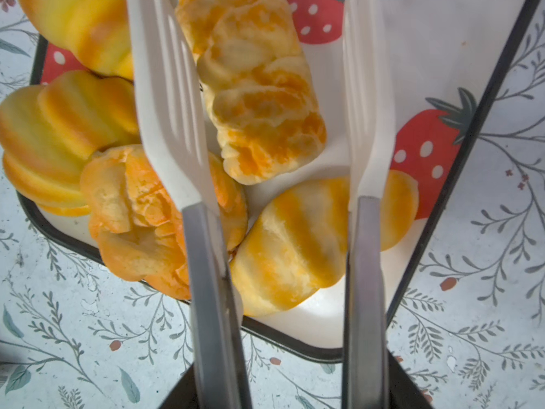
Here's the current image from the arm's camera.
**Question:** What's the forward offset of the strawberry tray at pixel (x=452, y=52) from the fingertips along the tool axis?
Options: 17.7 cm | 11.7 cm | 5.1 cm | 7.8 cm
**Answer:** 11.7 cm

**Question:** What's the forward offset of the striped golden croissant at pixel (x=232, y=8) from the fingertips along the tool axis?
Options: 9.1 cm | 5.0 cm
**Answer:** 9.1 cm

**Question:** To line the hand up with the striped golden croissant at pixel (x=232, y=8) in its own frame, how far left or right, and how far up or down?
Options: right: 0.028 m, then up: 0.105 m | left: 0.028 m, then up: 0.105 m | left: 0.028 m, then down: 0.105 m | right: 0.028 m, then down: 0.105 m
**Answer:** left: 0.028 m, then up: 0.105 m

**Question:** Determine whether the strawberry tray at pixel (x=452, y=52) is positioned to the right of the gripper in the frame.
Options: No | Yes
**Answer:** Yes

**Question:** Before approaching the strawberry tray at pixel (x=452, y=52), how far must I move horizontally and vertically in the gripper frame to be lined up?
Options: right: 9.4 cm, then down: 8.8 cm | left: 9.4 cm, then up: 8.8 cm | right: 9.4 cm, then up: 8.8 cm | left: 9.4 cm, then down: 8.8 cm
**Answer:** right: 9.4 cm, then up: 8.8 cm

